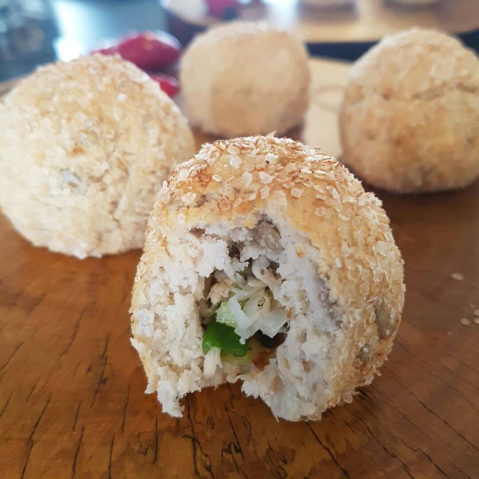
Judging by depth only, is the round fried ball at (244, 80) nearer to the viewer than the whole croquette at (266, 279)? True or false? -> false
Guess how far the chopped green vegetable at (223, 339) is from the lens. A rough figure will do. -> approximately 18 cm
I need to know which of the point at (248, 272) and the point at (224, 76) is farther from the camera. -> the point at (224, 76)
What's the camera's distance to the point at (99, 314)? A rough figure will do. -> approximately 20 cm
